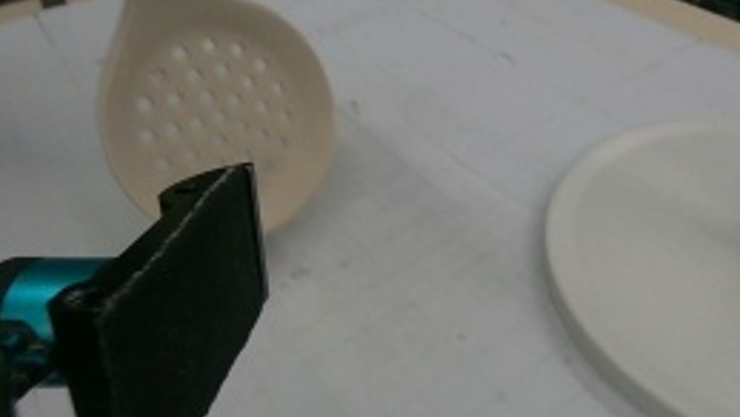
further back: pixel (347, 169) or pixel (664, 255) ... pixel (347, 169)
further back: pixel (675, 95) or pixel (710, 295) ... pixel (675, 95)
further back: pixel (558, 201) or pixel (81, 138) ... pixel (81, 138)
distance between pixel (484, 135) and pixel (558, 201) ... 8.1 cm
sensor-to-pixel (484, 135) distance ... 36.2 cm
